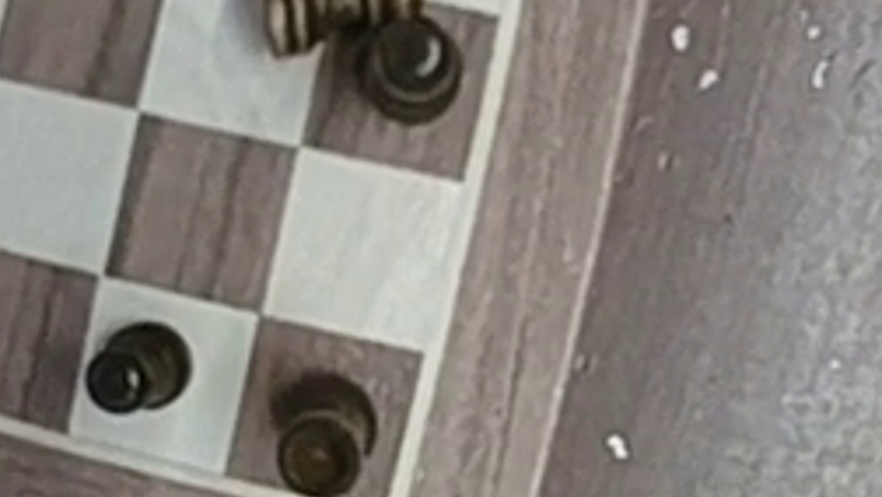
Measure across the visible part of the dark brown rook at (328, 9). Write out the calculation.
True size ≈ 2.7 cm
Opposite edges: (264, 12), (421, 7)
Size in the image = √((421 − 264)² + (12 − 7)²) = 157 px
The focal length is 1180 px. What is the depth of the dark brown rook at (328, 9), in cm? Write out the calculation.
Depth = focal length × true size / size in the image = 1180 × 2.7 / 157 = 20.3 cm
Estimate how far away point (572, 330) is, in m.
0.205
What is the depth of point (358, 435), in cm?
19.6
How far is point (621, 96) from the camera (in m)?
0.207
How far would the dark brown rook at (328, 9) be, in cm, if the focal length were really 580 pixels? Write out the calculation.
Depth = focal length × true size / size in the image = 580 × 2.7 / 157 = 10.0 cm
